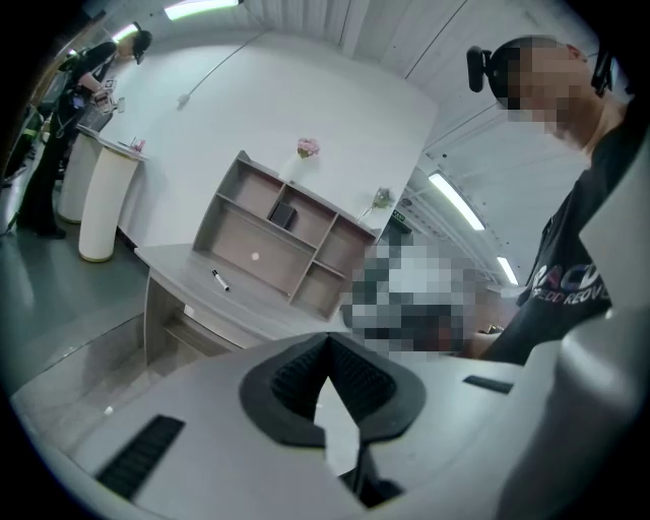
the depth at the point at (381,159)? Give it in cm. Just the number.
70.3
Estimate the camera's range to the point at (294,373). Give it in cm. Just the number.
7.1
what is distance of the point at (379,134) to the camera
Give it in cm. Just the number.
68.6
